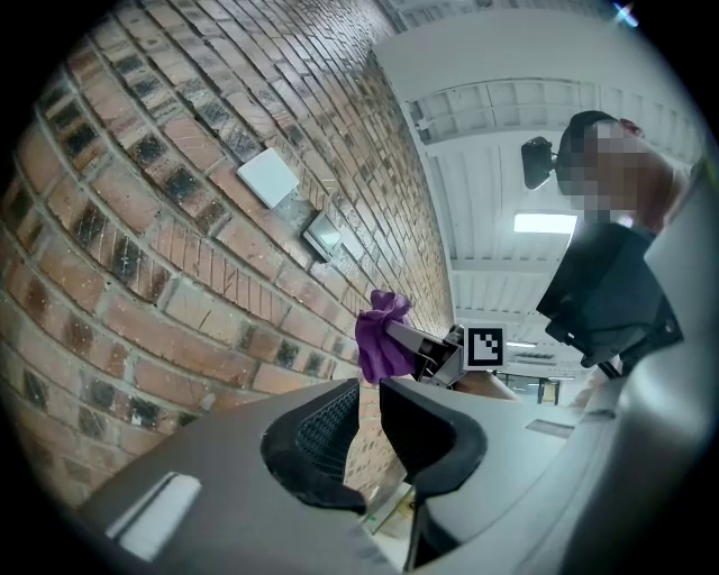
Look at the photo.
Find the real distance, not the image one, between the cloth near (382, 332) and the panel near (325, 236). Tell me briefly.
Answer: Roughly 23.5 cm in a straight line.
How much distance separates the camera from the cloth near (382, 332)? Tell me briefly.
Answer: The camera is 28.5 cm from the cloth near (382, 332).
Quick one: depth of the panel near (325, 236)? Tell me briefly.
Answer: Approximately 35.9 cm.
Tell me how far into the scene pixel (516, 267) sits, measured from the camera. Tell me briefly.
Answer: I'd estimate 152.5 cm.
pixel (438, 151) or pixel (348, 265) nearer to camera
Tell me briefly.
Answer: Pixel (348, 265) is the nearer one.
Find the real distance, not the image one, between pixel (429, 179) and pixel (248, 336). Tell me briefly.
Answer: I'd say 142.1 cm.
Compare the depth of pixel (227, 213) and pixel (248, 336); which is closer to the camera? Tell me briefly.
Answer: pixel (227, 213)
